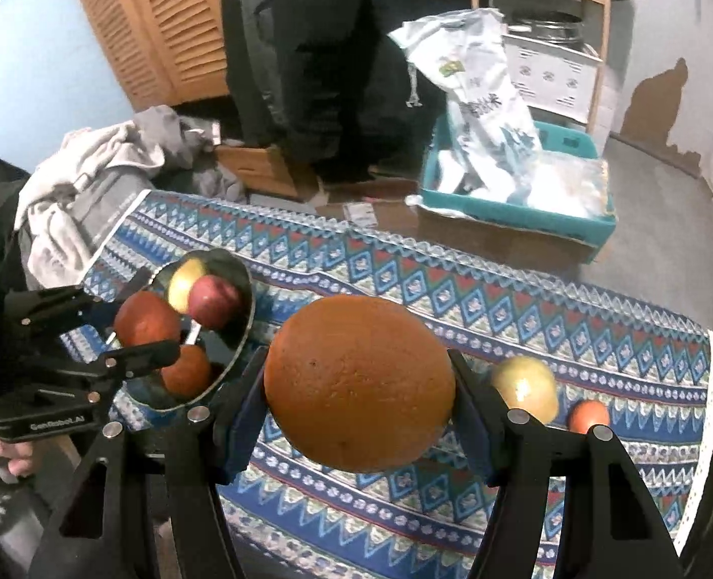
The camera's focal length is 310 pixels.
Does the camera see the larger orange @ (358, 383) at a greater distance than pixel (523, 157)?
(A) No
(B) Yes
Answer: A
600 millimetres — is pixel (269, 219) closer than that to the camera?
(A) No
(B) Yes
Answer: B
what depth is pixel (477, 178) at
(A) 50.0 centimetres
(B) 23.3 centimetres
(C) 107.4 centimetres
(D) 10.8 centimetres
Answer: A
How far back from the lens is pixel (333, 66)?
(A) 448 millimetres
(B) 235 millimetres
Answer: A
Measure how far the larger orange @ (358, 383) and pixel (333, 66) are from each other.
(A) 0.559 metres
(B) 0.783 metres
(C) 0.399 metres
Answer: A
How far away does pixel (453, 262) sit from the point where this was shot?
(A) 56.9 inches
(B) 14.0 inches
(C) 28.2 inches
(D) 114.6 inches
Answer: B
